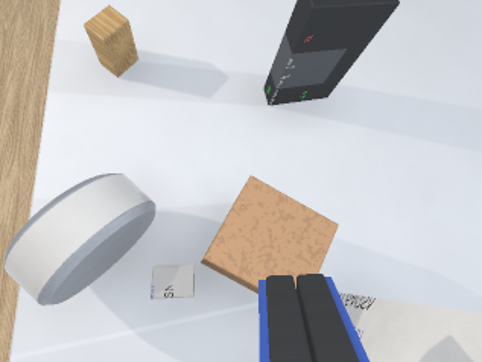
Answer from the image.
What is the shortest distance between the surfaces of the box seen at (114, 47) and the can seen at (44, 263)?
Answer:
10.2 cm
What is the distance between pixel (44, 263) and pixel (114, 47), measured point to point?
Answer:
17.0 cm
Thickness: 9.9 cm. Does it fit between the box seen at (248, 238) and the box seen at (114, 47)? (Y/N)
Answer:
Y
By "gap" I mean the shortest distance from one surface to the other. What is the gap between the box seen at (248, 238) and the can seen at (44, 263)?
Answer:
4.4 cm
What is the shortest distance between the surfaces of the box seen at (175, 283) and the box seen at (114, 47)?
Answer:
16.7 cm
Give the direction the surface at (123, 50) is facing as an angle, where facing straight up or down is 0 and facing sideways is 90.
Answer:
90 degrees
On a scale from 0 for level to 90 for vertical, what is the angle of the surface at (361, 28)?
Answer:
90 degrees
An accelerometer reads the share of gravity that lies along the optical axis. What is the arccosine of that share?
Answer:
17 degrees
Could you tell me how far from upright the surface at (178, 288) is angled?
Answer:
89 degrees
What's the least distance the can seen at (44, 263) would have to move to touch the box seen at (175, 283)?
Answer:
2.6 cm
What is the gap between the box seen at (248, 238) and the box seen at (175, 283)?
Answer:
0.5 cm
